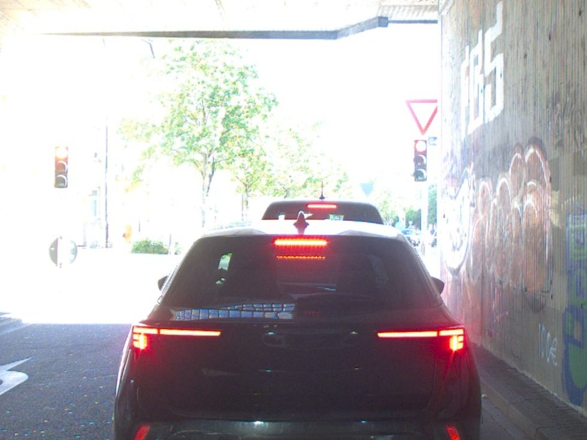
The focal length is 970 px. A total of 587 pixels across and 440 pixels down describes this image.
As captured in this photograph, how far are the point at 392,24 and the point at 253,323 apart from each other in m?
13.1

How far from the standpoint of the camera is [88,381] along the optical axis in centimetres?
957

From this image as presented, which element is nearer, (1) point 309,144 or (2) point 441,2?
(2) point 441,2

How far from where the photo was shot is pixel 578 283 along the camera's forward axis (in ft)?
25.6

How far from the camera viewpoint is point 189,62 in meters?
58.3

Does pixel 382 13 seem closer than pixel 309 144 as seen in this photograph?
Yes

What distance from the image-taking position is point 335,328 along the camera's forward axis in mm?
4263

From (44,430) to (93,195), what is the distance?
52767 mm

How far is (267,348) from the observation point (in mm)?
4288

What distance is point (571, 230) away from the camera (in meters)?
8.06

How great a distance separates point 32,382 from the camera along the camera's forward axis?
9583 millimetres

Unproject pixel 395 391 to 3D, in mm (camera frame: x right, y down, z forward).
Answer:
(450, 723, 4268)

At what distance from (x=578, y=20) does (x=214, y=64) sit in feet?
157

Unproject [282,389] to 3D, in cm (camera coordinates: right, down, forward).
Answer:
(-5, 70, 422)

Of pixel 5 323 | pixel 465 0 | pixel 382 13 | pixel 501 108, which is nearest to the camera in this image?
pixel 501 108

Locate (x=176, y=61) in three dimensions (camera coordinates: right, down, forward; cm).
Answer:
(-659, -851, 5542)

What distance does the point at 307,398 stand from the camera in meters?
4.24

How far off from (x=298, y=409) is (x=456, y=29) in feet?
35.7

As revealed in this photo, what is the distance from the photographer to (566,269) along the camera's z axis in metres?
8.20

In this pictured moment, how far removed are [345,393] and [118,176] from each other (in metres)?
59.3

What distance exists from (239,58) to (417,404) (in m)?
55.2

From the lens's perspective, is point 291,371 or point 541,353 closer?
point 291,371

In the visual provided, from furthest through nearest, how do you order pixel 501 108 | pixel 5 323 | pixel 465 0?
1. pixel 5 323
2. pixel 465 0
3. pixel 501 108
